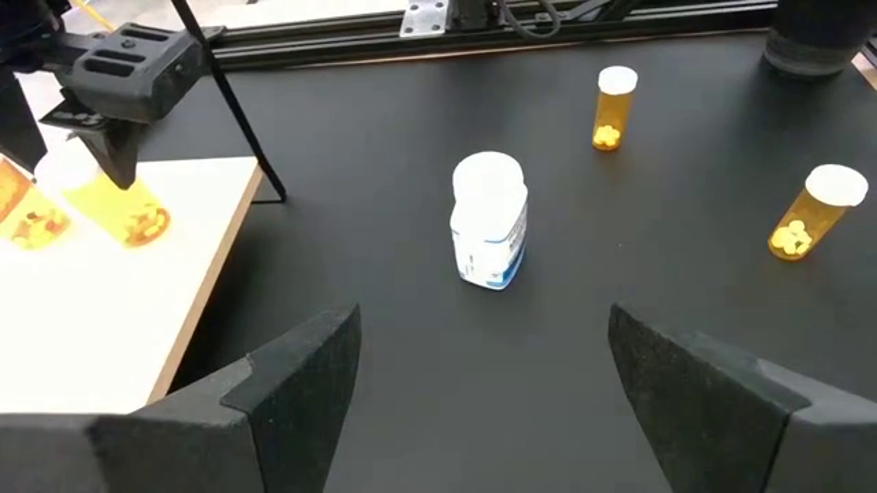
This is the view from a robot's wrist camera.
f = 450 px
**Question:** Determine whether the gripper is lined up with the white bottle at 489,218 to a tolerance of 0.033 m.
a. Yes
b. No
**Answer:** a.

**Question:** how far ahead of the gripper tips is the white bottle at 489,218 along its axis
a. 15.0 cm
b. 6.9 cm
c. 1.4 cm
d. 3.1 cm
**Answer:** a.

